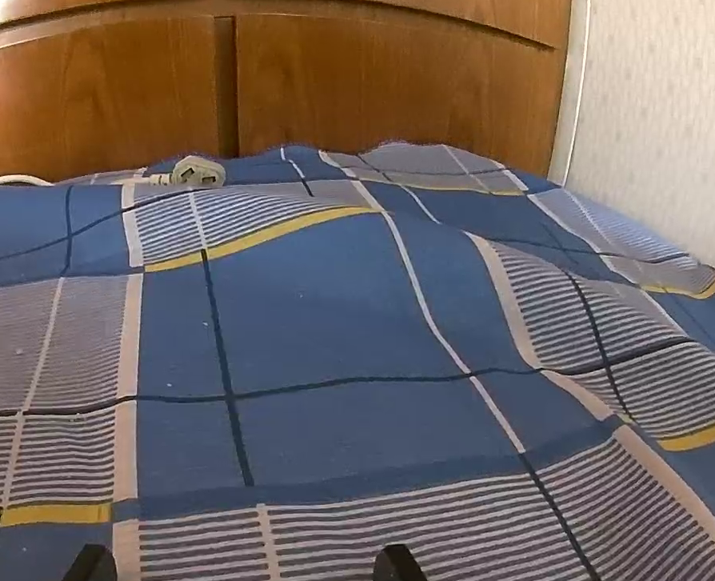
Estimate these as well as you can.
Report the depth value at the plug near 191,170. Answer in cm. A rough figure will do. Leave out the unit.
Answer:
32
Report the depth value at the spot at pixel 377,418. Answer in cm. A rough figure will do. Leave out the unit.
Answer:
16
Report the depth value at the spot at pixel 543,518. Answer in cm. A rough figure will do. Leave out the unit.
Answer:
13
Report the depth value at the spot at pixel 61,262. Answer in cm. A rough figure will do. Leave out the unit.
Answer:
24
Report the depth value at the spot at pixel 270,402. Answer in cm. A rough figure will do. Leave out the unit.
Answer:
16
Report the depth value at the spot at pixel 569,378. Answer in cm. A rough figure will do. Leave out the unit.
Answer:
20
I'd like to know the distance between the plug near 191,170 and the spot at pixel 519,576. Answer in cm. A rough figure will do. Leave out the unit.
Answer:
31
